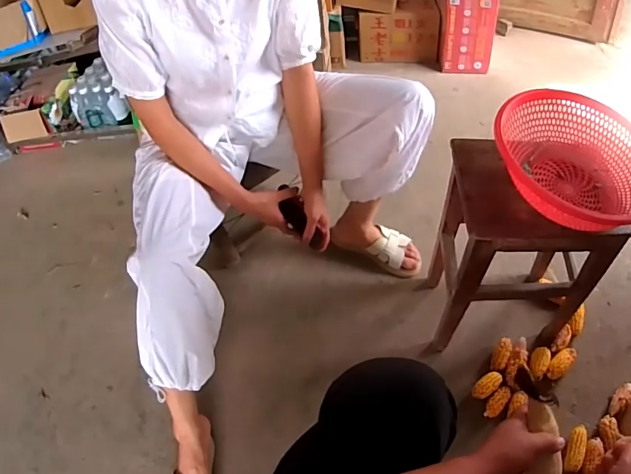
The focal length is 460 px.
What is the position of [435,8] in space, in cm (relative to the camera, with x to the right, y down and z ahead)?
(49.0, -91.7, 165.5)

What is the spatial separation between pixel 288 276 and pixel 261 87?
0.506 meters

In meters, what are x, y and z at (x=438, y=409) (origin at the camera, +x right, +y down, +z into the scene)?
(0.137, 0.193, 0.477)

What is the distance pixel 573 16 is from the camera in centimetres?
193.4

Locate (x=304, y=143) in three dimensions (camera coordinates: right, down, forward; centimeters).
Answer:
(-2.3, -19.8, 95.9)

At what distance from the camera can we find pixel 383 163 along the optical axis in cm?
93.3

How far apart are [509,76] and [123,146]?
1.662 meters

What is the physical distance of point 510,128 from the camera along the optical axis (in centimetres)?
74.2

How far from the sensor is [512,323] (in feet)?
3.569

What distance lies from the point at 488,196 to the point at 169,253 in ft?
1.768

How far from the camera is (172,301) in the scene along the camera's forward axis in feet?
2.509

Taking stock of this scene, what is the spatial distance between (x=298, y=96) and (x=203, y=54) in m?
0.228

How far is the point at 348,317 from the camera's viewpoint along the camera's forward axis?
3.671 feet

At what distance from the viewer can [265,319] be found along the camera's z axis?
1.146 m

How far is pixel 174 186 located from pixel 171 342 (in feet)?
0.960

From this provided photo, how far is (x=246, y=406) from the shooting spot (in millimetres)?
997

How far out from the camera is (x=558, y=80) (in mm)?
1867
